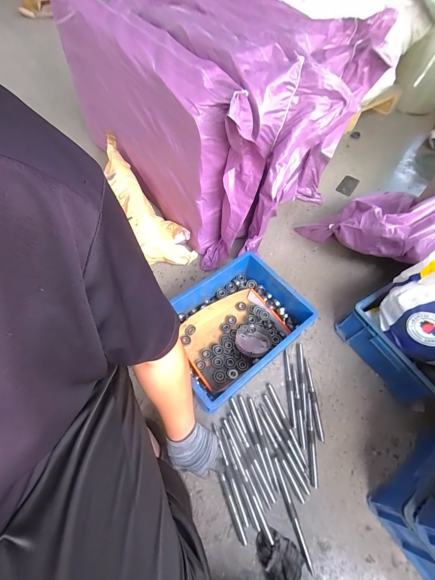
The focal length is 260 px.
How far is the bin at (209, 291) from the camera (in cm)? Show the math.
Endpoints: (196, 401), (307, 301)
True size ≈ 44.6 cm
Apparent size = √((307 − 196)² + (401 − 301)²) = 149 px
Depth = focal length × true size ÷ apparent size = 260 × 44.6 ÷ 149 = 77.8 cm
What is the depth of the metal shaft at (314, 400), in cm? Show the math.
Endpoints: (306, 359), (321, 442)
True size ≈ 24.4 cm
Apparent size = √((321 − 306)² + (442 − 359)²) = 84 px
Depth = focal length × true size ÷ apparent size = 260 × 24.4 ÷ 84 = 75.5 cm
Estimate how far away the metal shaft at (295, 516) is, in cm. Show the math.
Endpoints: (273, 458), (312, 574)
True size ≈ 29.0 cm
Apparent size = √((312 − 273)² + (574 − 458)²) = 122 px
Depth = focal length × true size ÷ apparent size = 260 × 29.0 ÷ 122 = 61.8 cm
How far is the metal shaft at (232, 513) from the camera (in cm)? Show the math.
Endpoints: (220, 473), (245, 545)
True size ≈ 17.8 cm
Apparent size = √((245 − 220)² + (545 − 473)²) = 76 px
Depth = focal length × true size ÷ apparent size = 260 × 17.8 ÷ 76 = 60.9 cm
